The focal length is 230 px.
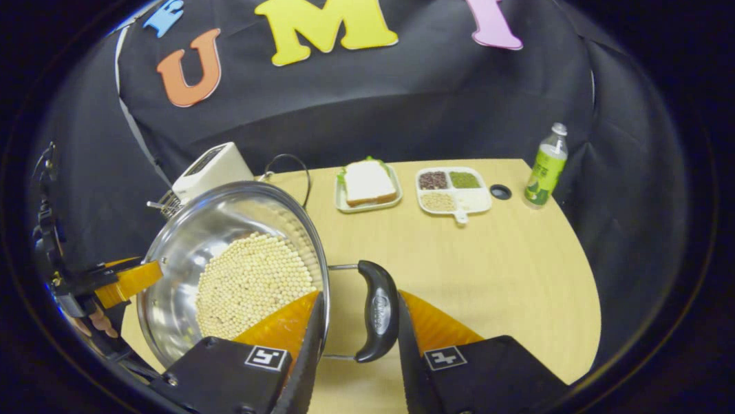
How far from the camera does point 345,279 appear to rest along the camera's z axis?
14.19 inches

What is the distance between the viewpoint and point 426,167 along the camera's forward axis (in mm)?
577

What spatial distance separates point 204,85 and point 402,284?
0.867 metres

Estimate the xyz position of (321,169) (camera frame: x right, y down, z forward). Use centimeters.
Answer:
(-13.5, -12.6, 64.1)

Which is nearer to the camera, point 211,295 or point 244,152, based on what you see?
point 211,295

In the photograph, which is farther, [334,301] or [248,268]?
[334,301]

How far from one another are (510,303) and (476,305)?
62 millimetres

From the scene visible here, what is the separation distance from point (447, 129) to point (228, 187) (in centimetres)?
64.7

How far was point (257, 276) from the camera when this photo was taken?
8.86 inches

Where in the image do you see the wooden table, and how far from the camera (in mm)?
(464, 259), 356 mm

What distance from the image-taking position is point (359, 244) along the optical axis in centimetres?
41.9

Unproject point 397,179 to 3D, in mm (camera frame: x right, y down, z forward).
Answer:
(72, -75, 525)

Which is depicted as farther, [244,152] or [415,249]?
[244,152]

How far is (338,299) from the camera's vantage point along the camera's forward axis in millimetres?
330

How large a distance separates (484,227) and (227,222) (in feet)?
1.459

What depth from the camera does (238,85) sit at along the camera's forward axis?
0.508 m

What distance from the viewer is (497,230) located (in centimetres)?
38.7

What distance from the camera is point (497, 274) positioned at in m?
0.318
